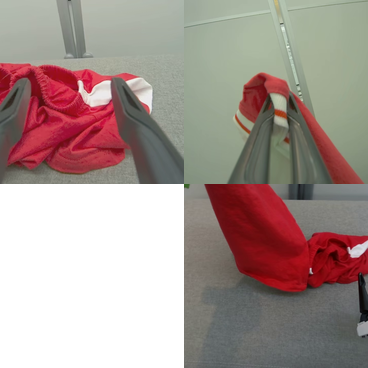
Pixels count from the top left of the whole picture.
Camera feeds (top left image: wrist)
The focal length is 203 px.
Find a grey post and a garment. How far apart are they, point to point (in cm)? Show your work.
Grey post: at (68, 3), depth ≈ 67.1 cm
Garment: at (63, 142), depth ≈ 20.4 cm
Offset across the image ≈ 29.0 cm
Depth offset = 67.1 − 20.4 = 46.7 cm
Total distance = √(offset across the image² + depth offset²) = √(29.0² + 46.7²) = 55.0 cm
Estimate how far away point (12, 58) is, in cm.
81.1
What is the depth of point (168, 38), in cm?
64.8
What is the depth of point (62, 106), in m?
0.221
